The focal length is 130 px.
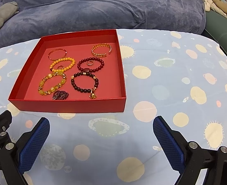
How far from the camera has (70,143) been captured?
21.0 centimetres

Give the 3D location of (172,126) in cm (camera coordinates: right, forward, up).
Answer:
(11.6, 22.8, -6.7)

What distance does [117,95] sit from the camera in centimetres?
26.9

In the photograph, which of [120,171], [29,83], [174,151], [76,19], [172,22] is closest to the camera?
[174,151]

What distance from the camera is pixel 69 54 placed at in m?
0.353

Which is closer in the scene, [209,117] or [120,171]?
[120,171]

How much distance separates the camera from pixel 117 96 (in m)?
0.267

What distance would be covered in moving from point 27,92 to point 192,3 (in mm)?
1314

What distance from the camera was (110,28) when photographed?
80.2 centimetres

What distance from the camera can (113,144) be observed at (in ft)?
0.696

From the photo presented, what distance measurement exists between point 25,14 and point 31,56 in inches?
36.28

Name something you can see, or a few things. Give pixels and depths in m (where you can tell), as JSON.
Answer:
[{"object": "black bead bracelet", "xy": [84, 82]}, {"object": "thin bangle", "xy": [57, 54]}, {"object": "orange bead bracelet", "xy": [62, 66]}, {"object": "gold cuff", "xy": [101, 50], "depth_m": 0.358}, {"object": "yellow bracelet", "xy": [52, 84]}, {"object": "bunched dark bead string", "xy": [60, 95]}]

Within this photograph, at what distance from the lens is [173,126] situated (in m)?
0.228

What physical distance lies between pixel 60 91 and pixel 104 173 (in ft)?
0.634

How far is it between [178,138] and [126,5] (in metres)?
0.932

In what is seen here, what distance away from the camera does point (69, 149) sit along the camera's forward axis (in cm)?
20.3

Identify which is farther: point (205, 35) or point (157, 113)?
point (205, 35)

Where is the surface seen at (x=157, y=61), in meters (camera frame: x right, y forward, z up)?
(0.122, 0.334, 0.082)
